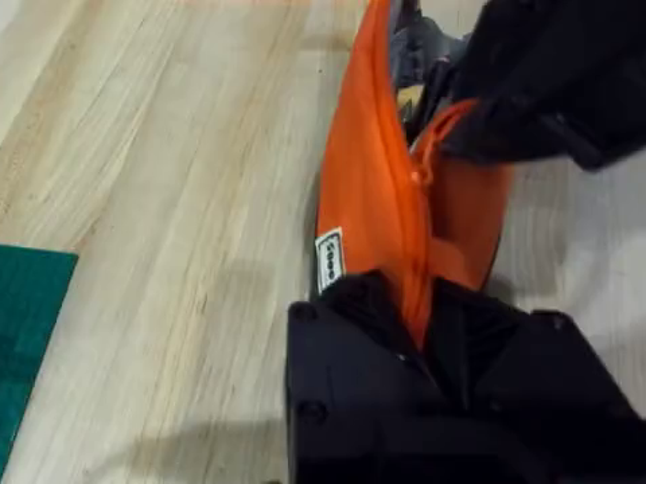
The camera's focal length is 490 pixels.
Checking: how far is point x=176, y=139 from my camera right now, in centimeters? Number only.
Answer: 32.0
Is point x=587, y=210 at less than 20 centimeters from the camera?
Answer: no
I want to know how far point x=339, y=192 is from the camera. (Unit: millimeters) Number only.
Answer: 213
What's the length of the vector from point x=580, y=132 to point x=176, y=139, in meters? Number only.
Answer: 0.251
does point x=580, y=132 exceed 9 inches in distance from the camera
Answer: no
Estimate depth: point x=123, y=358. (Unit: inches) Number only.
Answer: 10.2
